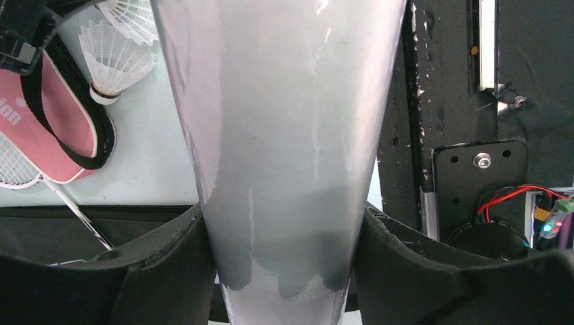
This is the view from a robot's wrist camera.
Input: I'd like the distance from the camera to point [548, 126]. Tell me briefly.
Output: Point [548, 126] has a depth from the camera of 23.3 cm.
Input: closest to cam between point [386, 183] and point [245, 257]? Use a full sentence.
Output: In this photo, of point [386, 183] and point [245, 257], the one closer to the camera is point [245, 257].
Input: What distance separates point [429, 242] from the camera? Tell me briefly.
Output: The depth at point [429, 242] is 8.5 cm.
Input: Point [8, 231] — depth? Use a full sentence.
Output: In this image, the depth of point [8, 231] is roughly 39.8 cm.
